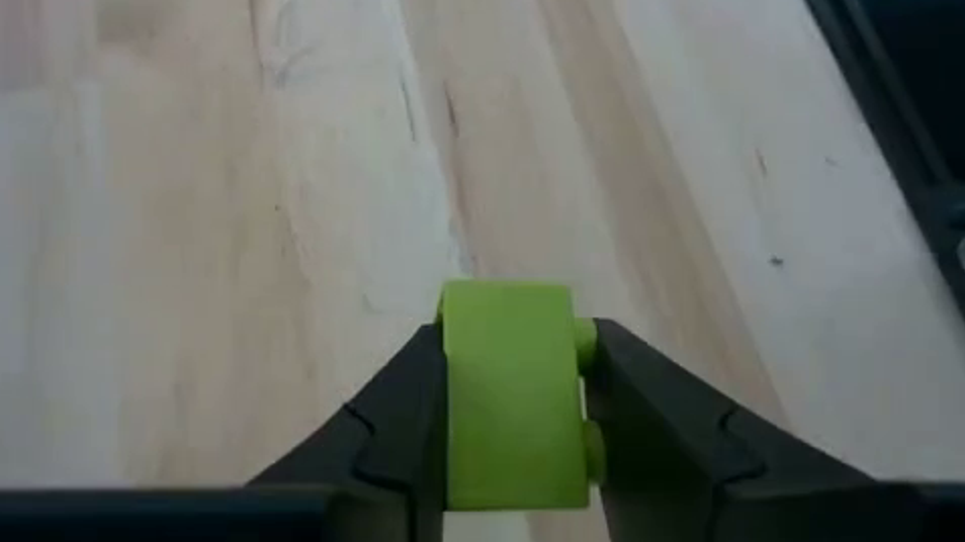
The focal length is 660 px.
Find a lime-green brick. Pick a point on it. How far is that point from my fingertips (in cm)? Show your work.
Where the fingertips would meet: pixel (519, 349), depth ≈ 11.0 cm
Lime-green brick: pixel (518, 464), depth ≈ 8.9 cm
Forward = object depth − fingertip depth = 8.9 − 11.0 = -2.1 cm
Right of the fingertips ≈ -0.2 cm
Down from the fingertips ≈ 1.2 cm
Distance = √(forward² + right² + down²) = √((-2.1)² + (-0.2)² + 1.2²) = 2.4 cm
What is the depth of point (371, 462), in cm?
6.3
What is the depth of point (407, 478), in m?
0.062
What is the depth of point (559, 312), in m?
0.098
